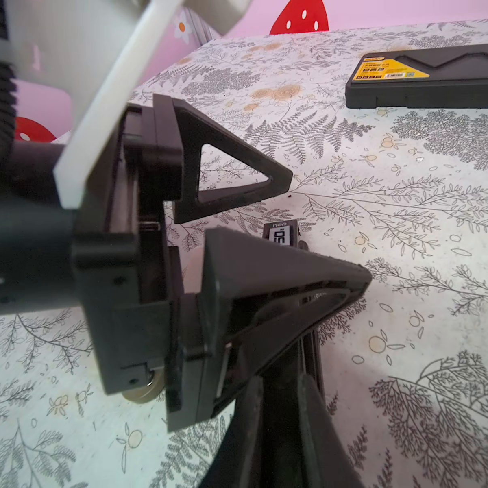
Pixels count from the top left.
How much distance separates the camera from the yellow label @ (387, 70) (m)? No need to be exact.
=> 0.31
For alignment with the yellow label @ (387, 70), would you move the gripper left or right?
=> right
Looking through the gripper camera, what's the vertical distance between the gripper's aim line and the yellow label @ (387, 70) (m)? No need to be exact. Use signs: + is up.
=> 0.11
